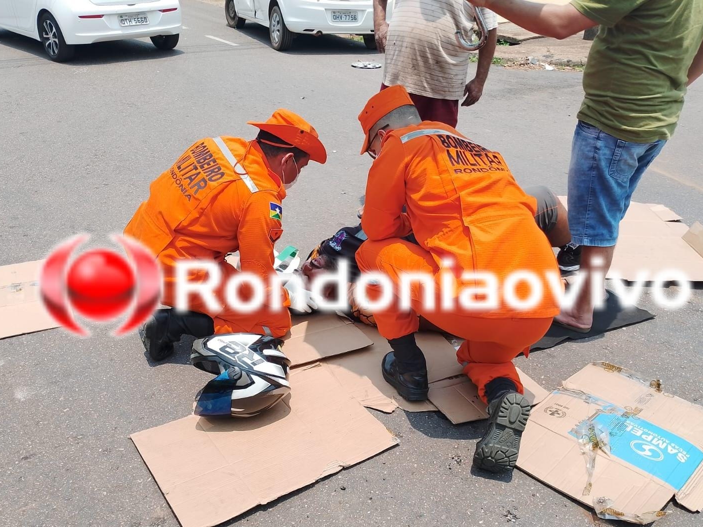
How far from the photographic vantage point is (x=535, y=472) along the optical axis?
2376 mm

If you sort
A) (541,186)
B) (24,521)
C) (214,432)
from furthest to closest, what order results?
(541,186)
(214,432)
(24,521)

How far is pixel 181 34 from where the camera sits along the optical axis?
1036cm

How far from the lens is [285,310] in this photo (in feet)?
9.96

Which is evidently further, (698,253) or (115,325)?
(698,253)

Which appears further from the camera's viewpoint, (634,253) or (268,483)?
(634,253)

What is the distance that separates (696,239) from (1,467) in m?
3.81

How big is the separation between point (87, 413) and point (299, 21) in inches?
288

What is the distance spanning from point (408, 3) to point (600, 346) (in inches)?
84.8

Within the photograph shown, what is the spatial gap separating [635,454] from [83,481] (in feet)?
6.42

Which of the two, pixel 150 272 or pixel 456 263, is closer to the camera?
pixel 456 263

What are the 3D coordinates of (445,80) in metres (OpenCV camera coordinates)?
(0.54, -1.06, 3.84)

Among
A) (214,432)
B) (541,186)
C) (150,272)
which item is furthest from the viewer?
(541,186)

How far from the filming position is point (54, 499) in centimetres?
218

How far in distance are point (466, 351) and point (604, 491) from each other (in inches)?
29.5

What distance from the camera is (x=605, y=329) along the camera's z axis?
3318 mm

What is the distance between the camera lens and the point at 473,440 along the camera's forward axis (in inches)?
101

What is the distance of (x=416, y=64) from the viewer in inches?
149

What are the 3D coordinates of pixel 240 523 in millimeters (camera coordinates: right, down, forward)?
(-358, 839, 2136)

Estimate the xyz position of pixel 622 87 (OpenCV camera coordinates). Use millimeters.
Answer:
(1185, -768, 2907)

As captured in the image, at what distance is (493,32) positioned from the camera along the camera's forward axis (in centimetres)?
388

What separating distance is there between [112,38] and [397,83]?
5490 millimetres

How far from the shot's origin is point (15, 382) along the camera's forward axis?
273 centimetres
